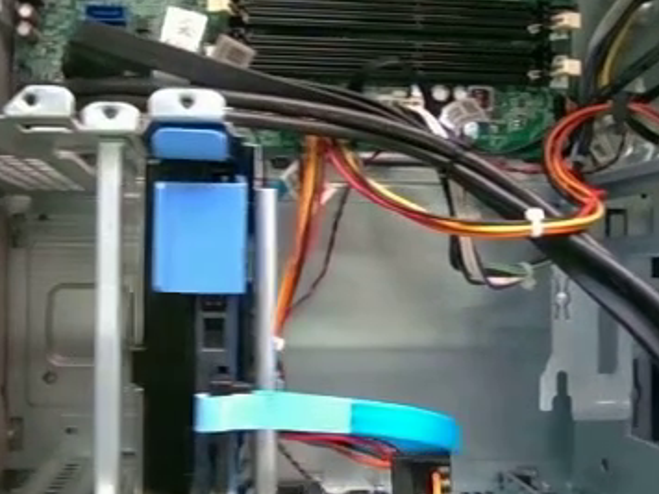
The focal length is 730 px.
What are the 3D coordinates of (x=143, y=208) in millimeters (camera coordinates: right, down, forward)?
(-46, -10, 179)

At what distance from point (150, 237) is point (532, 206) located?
142mm

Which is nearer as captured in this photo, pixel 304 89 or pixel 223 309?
pixel 223 309

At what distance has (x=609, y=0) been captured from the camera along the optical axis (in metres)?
0.356

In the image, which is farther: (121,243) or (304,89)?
(304,89)

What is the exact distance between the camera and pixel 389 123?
259mm

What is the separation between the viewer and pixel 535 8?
33.3 centimetres

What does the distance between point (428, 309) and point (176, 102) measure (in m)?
0.201

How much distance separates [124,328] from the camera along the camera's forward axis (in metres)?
0.173

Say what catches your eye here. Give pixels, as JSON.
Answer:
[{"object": "flat blue cable", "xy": [324, 420]}]

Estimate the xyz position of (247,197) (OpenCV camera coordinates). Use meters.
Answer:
(-0.020, -0.012, 0.180)

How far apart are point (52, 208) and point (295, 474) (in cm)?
15.9

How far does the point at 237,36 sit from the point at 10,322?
6.16 inches

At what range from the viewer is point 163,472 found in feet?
0.566

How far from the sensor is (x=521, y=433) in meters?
0.348

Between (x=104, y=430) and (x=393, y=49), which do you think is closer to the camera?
(x=104, y=430)

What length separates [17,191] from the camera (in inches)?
11.82

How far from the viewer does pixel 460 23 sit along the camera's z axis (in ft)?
1.079
